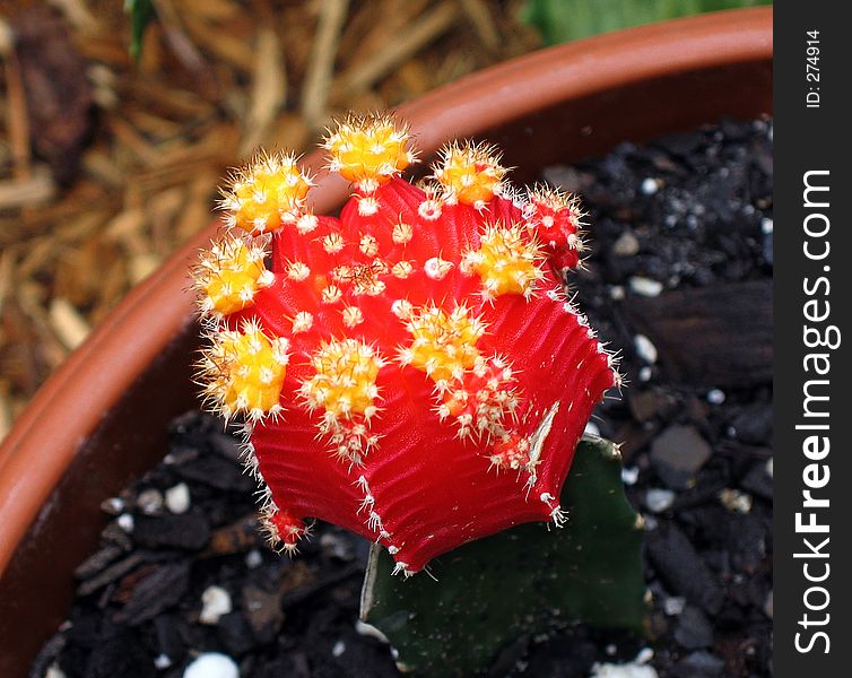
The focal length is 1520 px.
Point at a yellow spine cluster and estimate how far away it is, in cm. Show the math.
Location: (345, 394)
Endpoints: (340, 340), (350, 461)
Size in the image = √((350 − 340)² + (461 − 340)²) = 121 px
Real size ≈ 1.3 cm
Depth = focal length × real size / size in the image = 1520 × 1.3 / 121 = 16.3 cm
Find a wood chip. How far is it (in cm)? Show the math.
Location: (264, 90)
Endpoints: (253, 149), (275, 33)
Size in the image = √((275 − 253)² + (149 − 33)²) = 118 px
Real size ≈ 2.6 cm
Depth = focal length × real size / size in the image = 1520 × 2.6 / 118 = 33.5 cm
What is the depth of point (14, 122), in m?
0.319
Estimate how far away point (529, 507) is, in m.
0.170
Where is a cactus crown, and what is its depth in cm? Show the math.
Location: (398, 342)
Endpoints: (289, 156), (503, 526)
Size in the image = √((503 − 289)² + (526 − 156)²) = 427 px
Real size ≈ 4.6 cm
Depth = focal length × real size / size in the image = 1520 × 4.6 / 427 = 16.4 cm
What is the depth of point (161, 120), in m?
0.328
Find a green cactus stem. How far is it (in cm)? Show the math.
Location: (519, 580)
Endpoints: (390, 639), (641, 523)
Size in the image = √((641 − 390)² + (639 − 523)²) = 277 px
Real size ≈ 3.6 cm
Depth = focal length × real size / size in the image = 1520 × 3.6 / 277 = 19.8 cm
